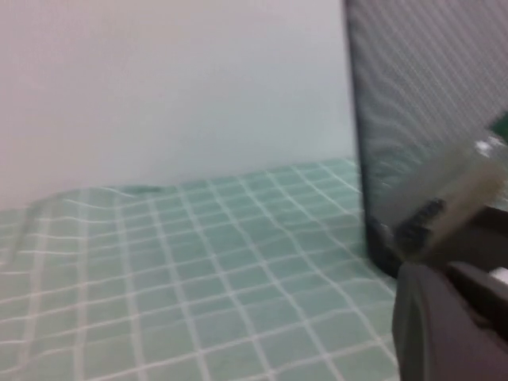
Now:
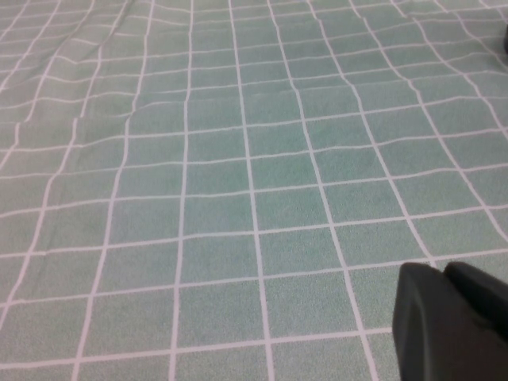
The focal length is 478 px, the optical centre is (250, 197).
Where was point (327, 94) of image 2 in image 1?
[218, 319]
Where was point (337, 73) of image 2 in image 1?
[226, 293]
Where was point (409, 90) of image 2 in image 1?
[292, 307]
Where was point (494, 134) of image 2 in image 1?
[374, 349]
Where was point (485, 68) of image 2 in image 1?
[353, 276]
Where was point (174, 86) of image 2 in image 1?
[62, 328]
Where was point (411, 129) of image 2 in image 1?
[300, 351]
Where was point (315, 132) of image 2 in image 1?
[210, 366]
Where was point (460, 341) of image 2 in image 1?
on the gripper
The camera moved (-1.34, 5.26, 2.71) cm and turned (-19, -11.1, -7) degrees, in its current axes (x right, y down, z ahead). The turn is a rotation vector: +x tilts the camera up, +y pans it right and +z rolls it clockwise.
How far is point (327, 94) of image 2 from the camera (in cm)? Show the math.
In image 1: (218, 319)
Lens distortion: small
Without the rotation = (218, 319) rotated by (19, 11.1, 7) degrees = (307, 159)
Parallax in y = 159 - 94 = 65 px
Pixels from centre = 159 - 197 = -38 px
Depth = (focal length * move down - pixels from centre * move ahead) / parallax = (478 * 5.26 - (-38) * 2.71) / 65 = (2514.28 - (-102.98)) / 65 = 2617.26 / 65 = 40.3 cm
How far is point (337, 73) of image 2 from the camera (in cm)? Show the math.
In image 1: (226, 293)
Lens distortion: small
Without the rotation = (226, 293) rotated by (19, 11.1, 7) degrees = (318, 135)
Parallax in y = 135 - 73 = 62 px
Pixels from centre = 135 - 197 = -62 px
Depth = (focal length * move down - pixels from centre * move ahead) / parallax = (478 * 5.26 - (-62) * 2.71) / 62 = (2514.28 - (-168.02)) / 62 = 2682.3 / 62 = 43.3 cm
